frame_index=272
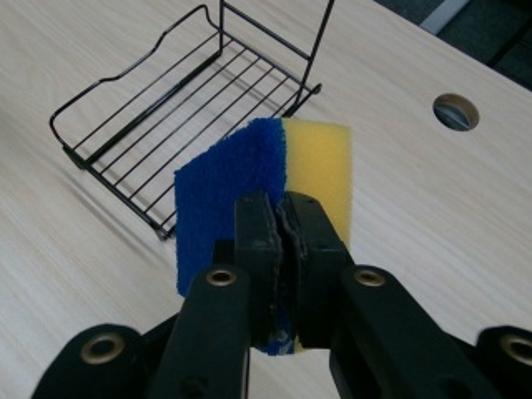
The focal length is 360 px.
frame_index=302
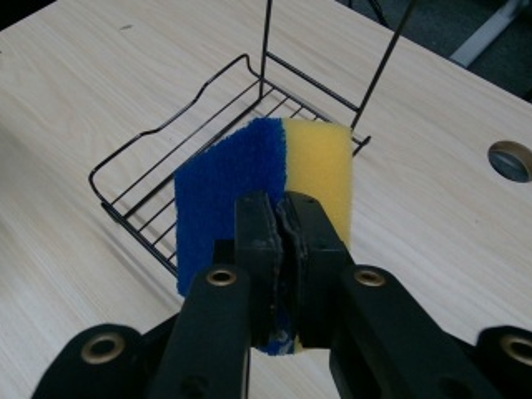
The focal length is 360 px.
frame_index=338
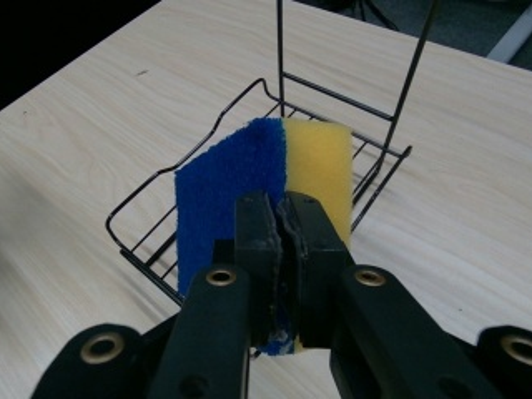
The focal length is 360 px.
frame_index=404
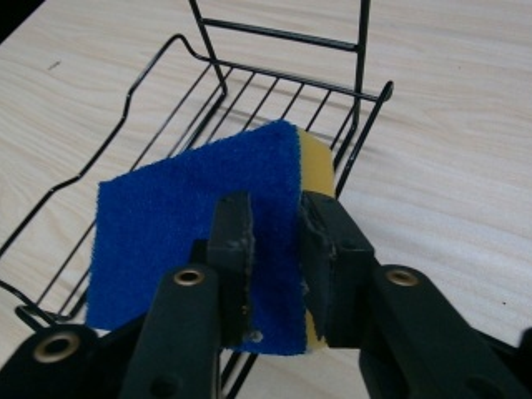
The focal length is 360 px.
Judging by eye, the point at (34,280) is 24 cm from the camera.
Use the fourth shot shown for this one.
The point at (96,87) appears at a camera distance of 32 cm.
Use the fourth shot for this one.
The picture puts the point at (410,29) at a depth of 27 cm.
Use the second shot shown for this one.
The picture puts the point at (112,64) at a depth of 41 cm.
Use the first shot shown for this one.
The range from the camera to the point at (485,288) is 32 cm.
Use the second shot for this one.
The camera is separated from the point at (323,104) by 39 cm.
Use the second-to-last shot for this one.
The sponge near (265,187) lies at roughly 11 cm from the camera.
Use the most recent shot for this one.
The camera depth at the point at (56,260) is 24 cm.
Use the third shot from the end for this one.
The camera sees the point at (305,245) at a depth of 8 cm.
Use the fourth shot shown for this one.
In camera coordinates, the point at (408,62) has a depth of 26 cm.
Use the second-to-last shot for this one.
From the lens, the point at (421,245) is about 29 cm away.
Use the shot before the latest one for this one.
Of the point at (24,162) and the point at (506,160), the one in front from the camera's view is the point at (506,160).
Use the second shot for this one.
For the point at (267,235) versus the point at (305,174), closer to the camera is the point at (267,235).
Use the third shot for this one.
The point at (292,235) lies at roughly 8 cm from the camera.
